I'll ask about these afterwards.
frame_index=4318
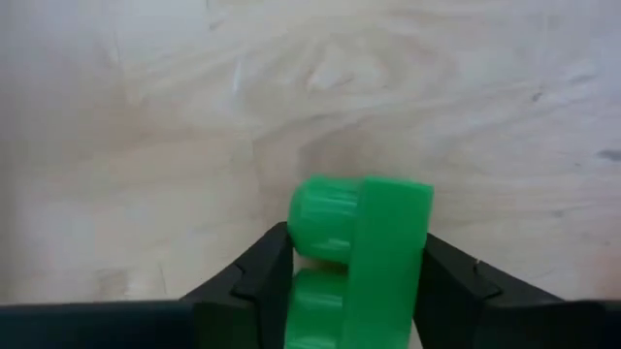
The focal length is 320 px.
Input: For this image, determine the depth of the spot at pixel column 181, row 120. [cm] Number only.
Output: 12.3
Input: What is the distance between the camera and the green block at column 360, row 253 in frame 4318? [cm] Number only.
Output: 8.9
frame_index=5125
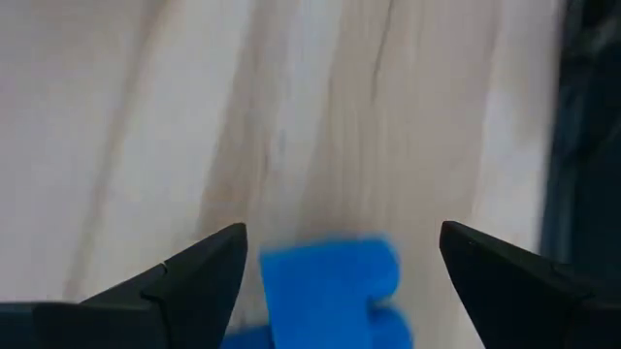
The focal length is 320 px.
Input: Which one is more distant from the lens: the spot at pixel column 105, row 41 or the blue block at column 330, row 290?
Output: spot at pixel column 105, row 41
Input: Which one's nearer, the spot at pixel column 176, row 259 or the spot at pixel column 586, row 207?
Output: spot at pixel column 176, row 259
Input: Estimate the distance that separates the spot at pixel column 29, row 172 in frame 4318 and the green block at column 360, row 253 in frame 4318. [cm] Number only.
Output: 14.2
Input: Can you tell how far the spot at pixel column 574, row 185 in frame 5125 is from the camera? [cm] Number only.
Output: 20.2
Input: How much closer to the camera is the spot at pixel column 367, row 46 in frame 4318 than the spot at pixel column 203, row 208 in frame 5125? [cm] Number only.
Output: 3.6
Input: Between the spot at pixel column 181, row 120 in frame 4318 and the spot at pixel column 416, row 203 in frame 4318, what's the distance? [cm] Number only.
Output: 9.3
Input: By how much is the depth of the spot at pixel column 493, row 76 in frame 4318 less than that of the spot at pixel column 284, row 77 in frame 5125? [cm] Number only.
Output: 5.6
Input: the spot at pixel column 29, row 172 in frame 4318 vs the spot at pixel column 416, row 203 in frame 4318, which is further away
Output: spot at pixel column 29, row 172 in frame 4318
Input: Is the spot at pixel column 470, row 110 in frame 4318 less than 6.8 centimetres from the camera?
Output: No.
